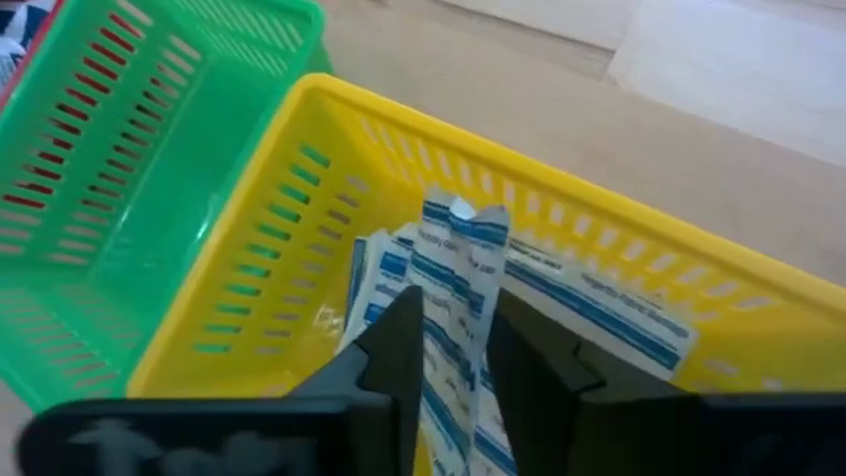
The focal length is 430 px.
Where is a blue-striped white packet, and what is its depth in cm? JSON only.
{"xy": [455, 258], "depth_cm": 12.2}
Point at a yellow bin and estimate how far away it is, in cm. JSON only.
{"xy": [265, 265], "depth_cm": 14.2}
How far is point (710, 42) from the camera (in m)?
0.153
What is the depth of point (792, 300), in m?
0.088
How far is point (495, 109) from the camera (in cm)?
17.0
